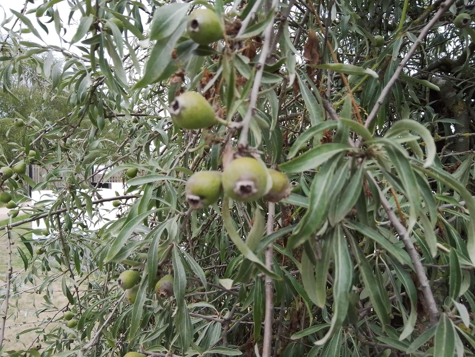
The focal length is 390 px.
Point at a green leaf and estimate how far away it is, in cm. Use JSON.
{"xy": [339, 282], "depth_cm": 24.1}
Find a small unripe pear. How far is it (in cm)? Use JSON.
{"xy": [246, 179], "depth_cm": 20.9}
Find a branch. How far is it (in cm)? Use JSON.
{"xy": [410, 252], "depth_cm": 26.5}
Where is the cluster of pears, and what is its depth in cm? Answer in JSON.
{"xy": [237, 183], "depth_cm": 21.0}
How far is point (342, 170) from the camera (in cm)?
25.2
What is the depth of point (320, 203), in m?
0.232
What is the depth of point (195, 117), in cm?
22.7
